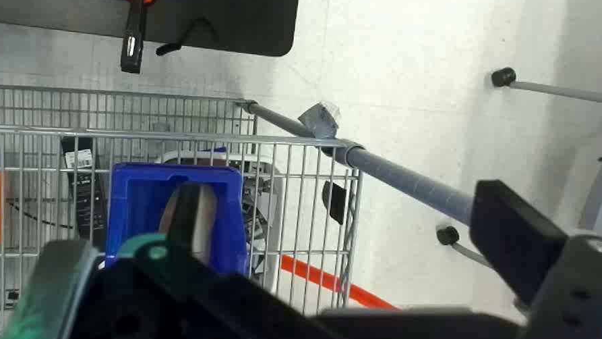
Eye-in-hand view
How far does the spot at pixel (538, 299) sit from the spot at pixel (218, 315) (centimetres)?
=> 5.9 centimetres
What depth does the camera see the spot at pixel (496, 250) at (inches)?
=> 6.0 inches
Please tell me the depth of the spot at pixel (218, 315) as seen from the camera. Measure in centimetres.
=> 8.6 centimetres
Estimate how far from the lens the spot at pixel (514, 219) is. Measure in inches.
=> 5.6 inches
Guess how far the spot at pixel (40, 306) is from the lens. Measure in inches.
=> 3.5 inches
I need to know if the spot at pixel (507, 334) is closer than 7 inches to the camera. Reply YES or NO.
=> YES
